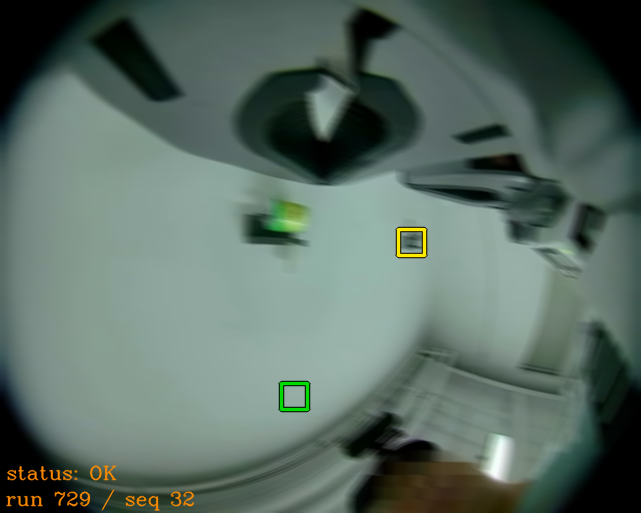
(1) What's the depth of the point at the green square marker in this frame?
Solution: It's 60.9 centimeters away.
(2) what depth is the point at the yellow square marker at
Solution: The point at the yellow square marker sits about 113.9 centimeters away.
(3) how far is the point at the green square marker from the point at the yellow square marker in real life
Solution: Around 131.5 centimeters, point to point.
